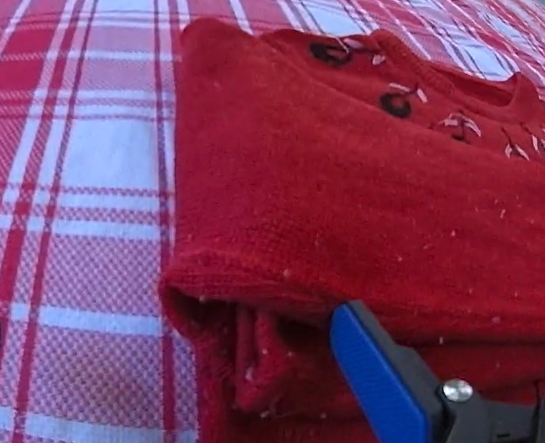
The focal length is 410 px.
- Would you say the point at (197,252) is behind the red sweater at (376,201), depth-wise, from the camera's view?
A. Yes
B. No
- B.
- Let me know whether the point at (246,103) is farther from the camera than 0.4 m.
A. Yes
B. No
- B.
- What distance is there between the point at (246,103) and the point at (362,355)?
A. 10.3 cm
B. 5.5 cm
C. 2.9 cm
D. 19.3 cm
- A.
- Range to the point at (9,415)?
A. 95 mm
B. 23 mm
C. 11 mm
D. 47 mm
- A.
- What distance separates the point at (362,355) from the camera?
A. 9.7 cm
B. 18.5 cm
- A.
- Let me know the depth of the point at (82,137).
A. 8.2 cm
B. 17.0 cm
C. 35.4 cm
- B.
